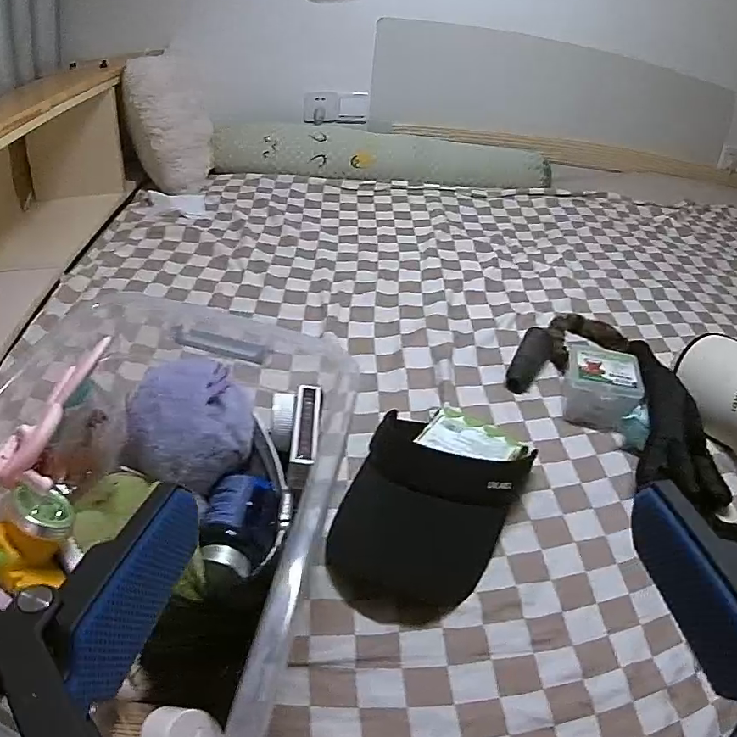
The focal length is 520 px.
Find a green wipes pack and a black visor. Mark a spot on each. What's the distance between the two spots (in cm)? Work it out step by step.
Green wipes pack: pixel (475, 435), depth ≈ 55.5 cm
Black visor: pixel (424, 520), depth ≈ 45.9 cm
Gap in the image plane ≈ 8.4 cm
Depth gap = 55.5 − 45.9 = 9.6 cm
Distance = √(gap in the image plane² + depth gap²) = √(8.4² + 9.6²) = 12.8 cm
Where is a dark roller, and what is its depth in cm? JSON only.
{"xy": [525, 354], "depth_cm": 72.6}
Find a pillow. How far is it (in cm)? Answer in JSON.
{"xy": [164, 134], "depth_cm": 97.1}
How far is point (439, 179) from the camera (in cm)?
128.4
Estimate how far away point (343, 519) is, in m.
0.492
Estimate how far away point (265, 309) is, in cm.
79.0
